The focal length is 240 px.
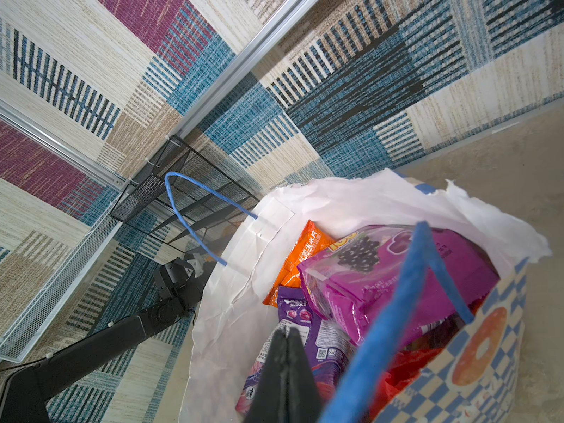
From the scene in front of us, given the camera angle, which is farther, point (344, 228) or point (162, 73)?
point (162, 73)

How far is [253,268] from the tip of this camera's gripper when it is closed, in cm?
25.9

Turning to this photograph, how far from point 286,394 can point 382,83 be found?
0.523 m

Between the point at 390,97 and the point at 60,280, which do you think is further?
the point at 60,280

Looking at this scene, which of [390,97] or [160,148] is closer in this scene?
[390,97]

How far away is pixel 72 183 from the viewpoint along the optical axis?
0.764 m

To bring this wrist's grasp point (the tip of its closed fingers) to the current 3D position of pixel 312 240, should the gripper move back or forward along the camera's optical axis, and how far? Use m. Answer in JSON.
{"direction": "forward", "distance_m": 0.196}

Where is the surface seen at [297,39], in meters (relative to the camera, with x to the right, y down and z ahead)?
(0.029, -0.296, 0.433)

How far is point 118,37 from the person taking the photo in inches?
18.80

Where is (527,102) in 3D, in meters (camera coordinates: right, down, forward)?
(0.450, -0.188, 0.426)

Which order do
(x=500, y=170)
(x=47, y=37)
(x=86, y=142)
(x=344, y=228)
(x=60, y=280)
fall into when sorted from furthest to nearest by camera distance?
(x=86, y=142), (x=60, y=280), (x=47, y=37), (x=500, y=170), (x=344, y=228)

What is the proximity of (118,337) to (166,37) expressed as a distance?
0.555 m

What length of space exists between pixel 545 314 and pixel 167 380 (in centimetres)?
95.5

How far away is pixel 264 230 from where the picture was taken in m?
0.335

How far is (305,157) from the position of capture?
63.0cm

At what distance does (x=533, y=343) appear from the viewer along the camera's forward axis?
0.270 m

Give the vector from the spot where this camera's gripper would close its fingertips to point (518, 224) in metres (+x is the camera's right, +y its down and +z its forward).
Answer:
(0.125, -0.043, 0.029)

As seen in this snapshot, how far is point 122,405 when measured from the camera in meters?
0.700

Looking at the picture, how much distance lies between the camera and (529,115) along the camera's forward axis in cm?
42.2

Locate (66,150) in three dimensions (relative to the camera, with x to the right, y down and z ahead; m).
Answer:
(-0.677, -0.180, 0.755)

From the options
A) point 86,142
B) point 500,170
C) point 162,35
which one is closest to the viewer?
point 500,170

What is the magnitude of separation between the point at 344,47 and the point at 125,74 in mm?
479

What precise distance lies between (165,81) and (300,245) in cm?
48.5

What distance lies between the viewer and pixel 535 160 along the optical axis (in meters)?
0.368

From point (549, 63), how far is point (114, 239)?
1.129 meters

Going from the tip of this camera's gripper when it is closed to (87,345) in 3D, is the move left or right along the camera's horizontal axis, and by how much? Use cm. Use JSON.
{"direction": "left", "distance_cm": 34.7}

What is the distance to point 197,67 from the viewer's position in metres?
0.502
